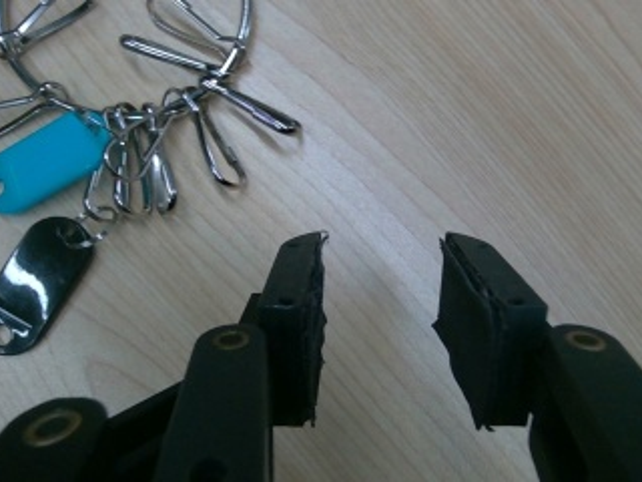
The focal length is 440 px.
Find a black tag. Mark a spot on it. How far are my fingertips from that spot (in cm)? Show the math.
Where the fingertips would meet: pixel (380, 274), depth ~ 11.2 cm
Black tag: pixel (33, 286), depth ~ 13.6 cm
Forward = object depth - fingertip depth = 13.6 - 11.2 = 2.4 cm
Right of the fingertips ~ -10.7 cm
Down from the fingertips ~ 0.6 cm
Total distance = sqrt(forward**2 + right**2 + down**2) = sqrt(2.4**2 + (-10.7)**2 + 0.6**2) = 11.0 cm
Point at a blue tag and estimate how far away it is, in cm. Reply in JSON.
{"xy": [41, 161], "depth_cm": 13.7}
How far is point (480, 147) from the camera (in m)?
0.15
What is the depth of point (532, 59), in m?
0.16
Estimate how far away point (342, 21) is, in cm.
15.6
